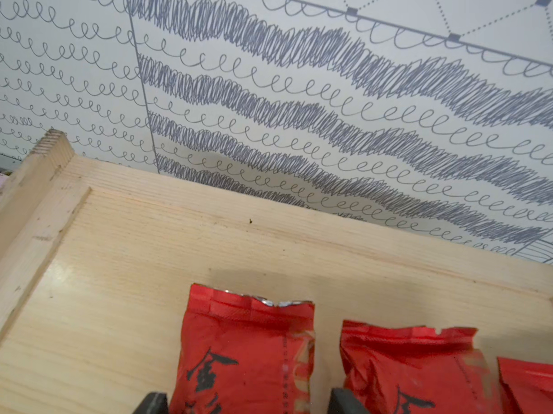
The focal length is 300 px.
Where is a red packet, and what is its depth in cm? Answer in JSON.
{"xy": [238, 343], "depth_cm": 10.2}
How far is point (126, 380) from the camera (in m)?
0.122
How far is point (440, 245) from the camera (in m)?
0.167
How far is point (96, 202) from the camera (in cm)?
16.3
